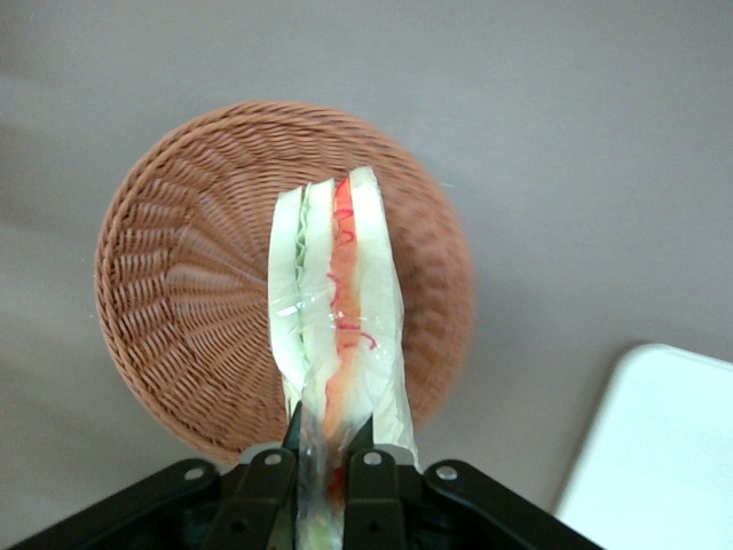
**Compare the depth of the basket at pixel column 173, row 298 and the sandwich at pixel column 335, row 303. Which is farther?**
The basket.

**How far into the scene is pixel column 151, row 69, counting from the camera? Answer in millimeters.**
365 millimetres.

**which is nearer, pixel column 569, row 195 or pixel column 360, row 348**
Pixel column 360, row 348.

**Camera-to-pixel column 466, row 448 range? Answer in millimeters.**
411 millimetres.

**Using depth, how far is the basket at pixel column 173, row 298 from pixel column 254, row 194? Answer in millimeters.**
118 millimetres.

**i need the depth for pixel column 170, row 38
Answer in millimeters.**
359 millimetres.

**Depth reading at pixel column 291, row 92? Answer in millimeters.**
362 millimetres.

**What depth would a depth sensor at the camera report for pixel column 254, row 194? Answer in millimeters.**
367 millimetres.

